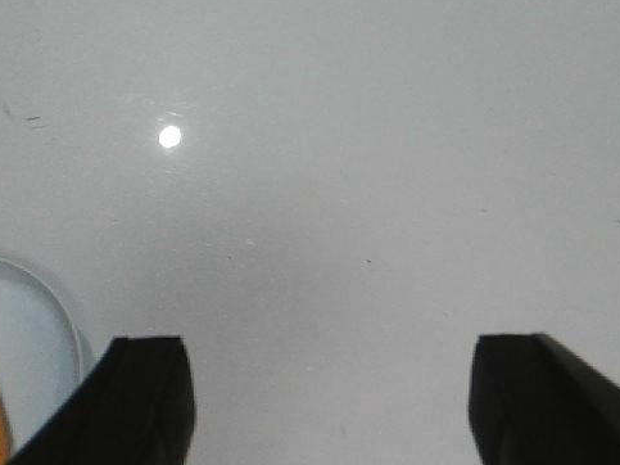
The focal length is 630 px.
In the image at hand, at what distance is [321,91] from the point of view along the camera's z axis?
494mm

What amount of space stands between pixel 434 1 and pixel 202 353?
0.339m

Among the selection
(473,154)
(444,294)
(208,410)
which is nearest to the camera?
(208,410)

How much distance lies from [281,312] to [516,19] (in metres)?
0.310

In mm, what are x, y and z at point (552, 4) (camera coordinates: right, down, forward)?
(202, -190, 524)

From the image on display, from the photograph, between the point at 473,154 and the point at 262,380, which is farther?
the point at 473,154

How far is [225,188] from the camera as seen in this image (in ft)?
1.525

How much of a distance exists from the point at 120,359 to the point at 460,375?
1.154 feet

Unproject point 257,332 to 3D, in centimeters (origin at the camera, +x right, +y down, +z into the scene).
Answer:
(-3.5, 6.7, 42.9)

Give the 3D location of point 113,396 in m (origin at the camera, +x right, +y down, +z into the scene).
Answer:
(-0.028, 0.024, 0.093)

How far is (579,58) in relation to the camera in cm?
50.6

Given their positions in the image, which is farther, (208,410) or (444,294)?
(444,294)

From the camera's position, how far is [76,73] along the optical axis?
497 mm

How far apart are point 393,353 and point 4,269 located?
0.895 ft

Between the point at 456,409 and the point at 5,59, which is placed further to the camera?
the point at 5,59

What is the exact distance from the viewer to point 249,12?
51.8 cm

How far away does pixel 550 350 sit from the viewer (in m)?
0.100

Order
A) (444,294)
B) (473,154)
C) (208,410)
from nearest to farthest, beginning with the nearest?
1. (208,410)
2. (444,294)
3. (473,154)

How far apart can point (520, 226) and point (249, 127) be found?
0.214 metres

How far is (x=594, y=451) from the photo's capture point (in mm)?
80

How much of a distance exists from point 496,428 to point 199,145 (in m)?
0.406

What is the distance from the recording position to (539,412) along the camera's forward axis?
9.1 centimetres

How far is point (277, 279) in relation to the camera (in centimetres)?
44.2
